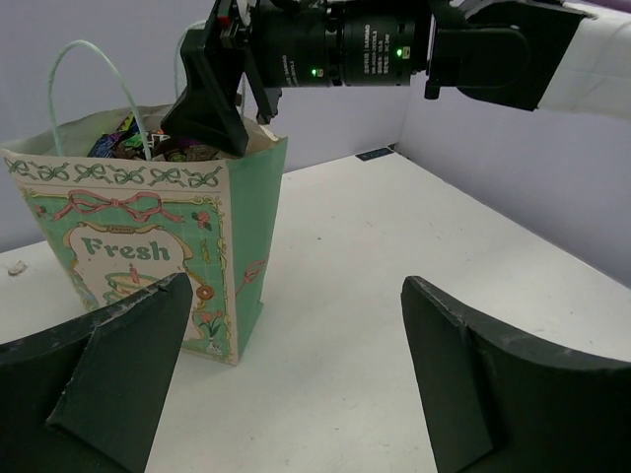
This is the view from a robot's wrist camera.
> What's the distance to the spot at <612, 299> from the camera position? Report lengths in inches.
Its depth is about 25.3 in.
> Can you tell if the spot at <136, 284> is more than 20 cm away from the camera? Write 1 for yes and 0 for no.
1
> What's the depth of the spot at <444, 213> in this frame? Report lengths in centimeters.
I'd estimate 79.6 cm.
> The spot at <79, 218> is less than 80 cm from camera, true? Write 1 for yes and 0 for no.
1
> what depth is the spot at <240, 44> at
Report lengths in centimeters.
It's roughly 24.8 cm from the lens.
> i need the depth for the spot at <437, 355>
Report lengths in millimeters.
Its depth is about 108 mm.
